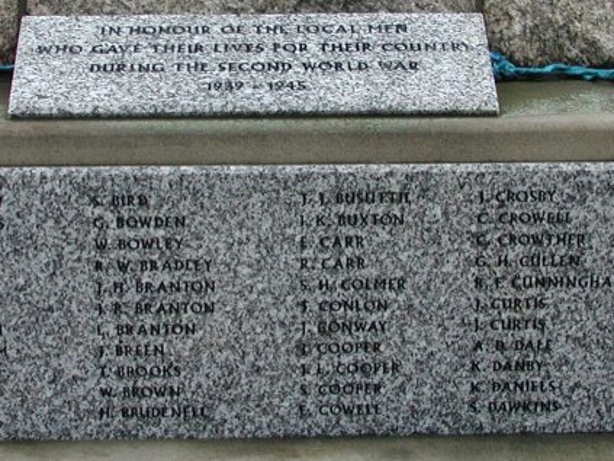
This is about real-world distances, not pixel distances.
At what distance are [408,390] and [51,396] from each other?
102cm

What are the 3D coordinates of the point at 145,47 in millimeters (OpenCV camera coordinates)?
(-471, -535, 4717)

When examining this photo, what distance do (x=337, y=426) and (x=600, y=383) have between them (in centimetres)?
76

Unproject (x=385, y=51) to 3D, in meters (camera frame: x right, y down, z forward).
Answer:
(0.23, -0.52, 4.72)

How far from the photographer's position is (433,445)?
4644mm

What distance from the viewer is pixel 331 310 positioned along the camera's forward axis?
4.56 meters

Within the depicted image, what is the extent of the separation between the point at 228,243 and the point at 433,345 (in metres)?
0.66

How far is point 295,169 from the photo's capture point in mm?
4408

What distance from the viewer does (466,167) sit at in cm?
443

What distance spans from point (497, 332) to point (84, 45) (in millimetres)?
1454

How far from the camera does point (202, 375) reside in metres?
4.60

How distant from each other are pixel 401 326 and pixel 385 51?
2.64 ft

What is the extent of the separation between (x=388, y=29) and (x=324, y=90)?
391 millimetres

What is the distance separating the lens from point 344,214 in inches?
175

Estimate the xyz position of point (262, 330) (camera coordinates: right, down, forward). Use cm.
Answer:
(-13, 28, 456)

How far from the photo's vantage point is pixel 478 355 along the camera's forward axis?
4.61 meters

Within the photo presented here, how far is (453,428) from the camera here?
4689 mm

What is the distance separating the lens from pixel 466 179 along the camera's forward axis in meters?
4.44
